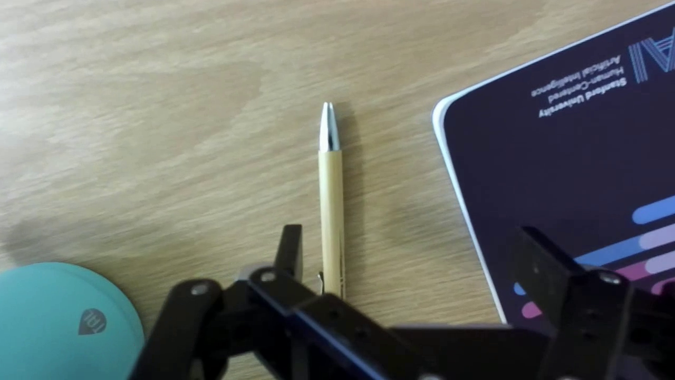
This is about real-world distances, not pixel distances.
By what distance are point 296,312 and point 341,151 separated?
104 mm

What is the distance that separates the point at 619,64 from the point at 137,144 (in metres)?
0.218

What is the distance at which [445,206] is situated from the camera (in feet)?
0.623

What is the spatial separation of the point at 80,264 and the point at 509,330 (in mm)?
201

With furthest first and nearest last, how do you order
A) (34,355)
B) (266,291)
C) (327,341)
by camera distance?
(34,355) → (266,291) → (327,341)

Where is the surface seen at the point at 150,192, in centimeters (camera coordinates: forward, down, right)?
(18.9, 0.0, -9.1)

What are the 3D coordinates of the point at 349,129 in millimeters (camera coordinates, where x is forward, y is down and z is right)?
(181, -30, 6)

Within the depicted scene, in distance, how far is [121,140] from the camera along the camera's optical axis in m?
0.183

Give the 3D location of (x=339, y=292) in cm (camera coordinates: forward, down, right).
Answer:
(19.4, 5.0, 0.1)

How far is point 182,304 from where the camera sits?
0.100 metres

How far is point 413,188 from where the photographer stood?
0.188 metres

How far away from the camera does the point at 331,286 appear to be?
19.4 cm

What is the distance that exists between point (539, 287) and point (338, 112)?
10.9 cm

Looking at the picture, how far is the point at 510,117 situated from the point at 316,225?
0.335 ft

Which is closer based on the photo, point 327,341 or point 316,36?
point 327,341

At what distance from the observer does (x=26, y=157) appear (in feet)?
0.605

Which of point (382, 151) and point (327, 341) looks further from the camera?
point (382, 151)

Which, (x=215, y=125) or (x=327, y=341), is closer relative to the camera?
(x=327, y=341)

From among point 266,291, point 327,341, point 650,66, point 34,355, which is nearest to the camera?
point 327,341

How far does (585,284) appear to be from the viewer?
11.3cm

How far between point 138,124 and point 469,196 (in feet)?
0.516

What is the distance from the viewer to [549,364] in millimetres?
74

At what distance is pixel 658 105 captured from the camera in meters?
0.170
